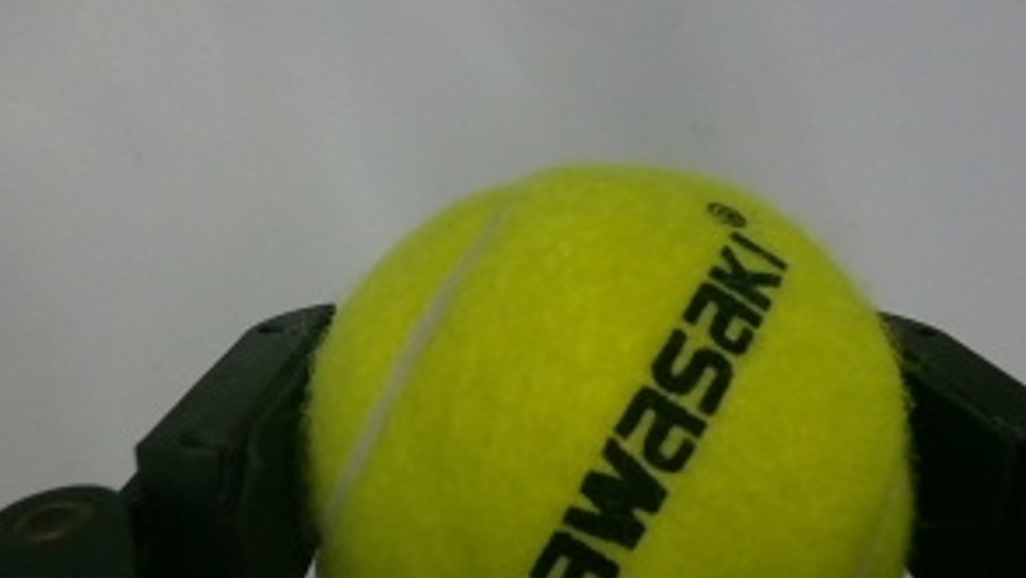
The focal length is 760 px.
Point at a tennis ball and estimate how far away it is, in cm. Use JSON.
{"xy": [611, 488], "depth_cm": 6.3}
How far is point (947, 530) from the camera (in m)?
0.078
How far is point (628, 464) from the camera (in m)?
0.063
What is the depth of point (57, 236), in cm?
20.1
